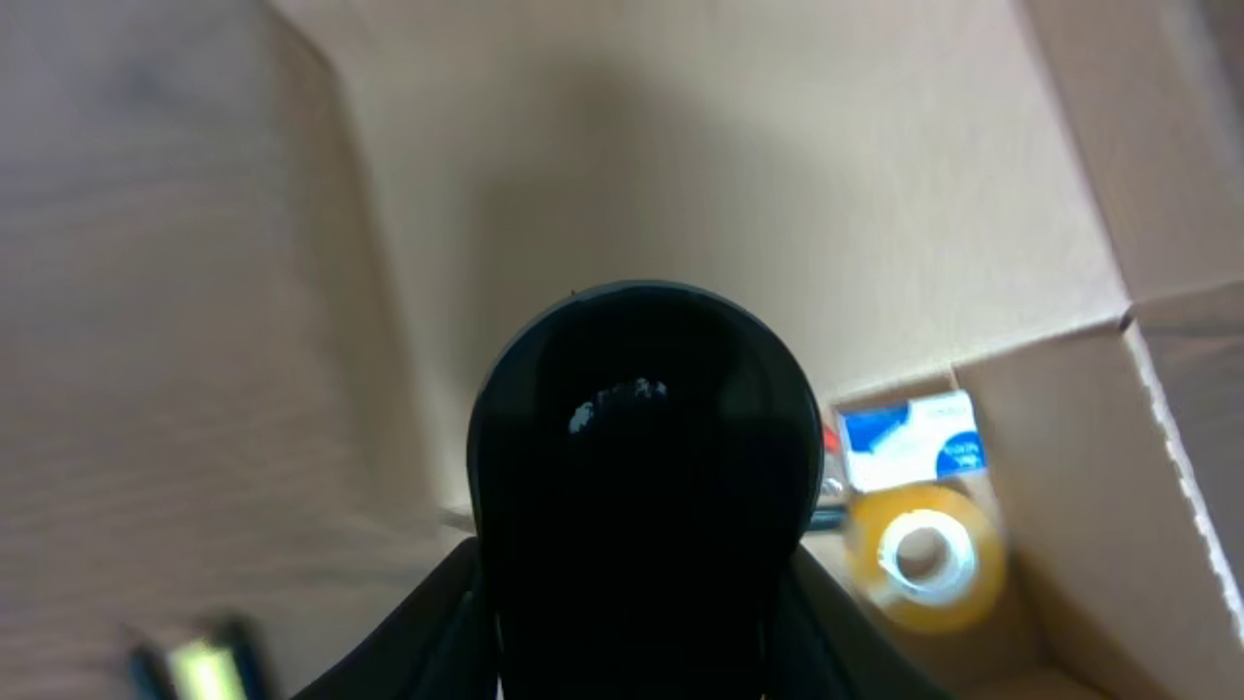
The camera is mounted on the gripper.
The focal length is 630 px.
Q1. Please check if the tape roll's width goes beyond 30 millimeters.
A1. yes

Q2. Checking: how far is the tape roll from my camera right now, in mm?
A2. The camera is 247 millimeters from the tape roll.

